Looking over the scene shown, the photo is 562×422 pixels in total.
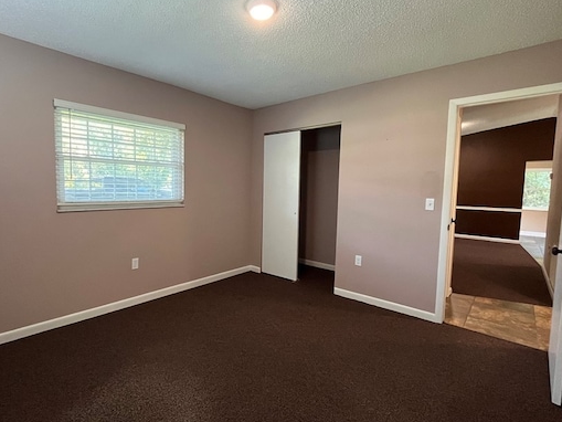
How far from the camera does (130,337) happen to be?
2.38 metres

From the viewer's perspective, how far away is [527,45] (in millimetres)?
2436

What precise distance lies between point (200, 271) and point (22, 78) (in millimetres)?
2622

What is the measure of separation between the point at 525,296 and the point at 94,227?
4948 mm

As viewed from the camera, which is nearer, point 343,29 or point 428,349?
point 343,29

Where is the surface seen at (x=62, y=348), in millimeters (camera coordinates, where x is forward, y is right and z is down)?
(2134, -1721, 1077)

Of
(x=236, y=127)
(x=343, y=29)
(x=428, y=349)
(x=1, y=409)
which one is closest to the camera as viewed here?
(x=1, y=409)

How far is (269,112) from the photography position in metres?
4.11

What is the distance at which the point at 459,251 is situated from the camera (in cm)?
639

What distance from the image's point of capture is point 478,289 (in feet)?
13.2

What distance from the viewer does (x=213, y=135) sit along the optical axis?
372 cm

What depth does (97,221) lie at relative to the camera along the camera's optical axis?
265 cm

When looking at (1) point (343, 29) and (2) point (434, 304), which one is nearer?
(1) point (343, 29)

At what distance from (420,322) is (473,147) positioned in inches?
268

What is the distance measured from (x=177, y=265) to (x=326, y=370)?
2087 mm

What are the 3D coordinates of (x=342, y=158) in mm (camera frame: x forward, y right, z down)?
(3481, 702, -619)

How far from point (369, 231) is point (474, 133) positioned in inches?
257

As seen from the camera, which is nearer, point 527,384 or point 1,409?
point 1,409

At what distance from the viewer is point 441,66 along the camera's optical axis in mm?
2833

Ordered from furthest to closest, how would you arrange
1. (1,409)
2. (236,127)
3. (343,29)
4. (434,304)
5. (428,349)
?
(236,127), (434,304), (428,349), (343,29), (1,409)

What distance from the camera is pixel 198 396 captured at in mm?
1771

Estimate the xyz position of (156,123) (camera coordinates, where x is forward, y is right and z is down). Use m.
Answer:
(3.04, -1.38, -0.96)

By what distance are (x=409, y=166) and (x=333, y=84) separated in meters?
1.20
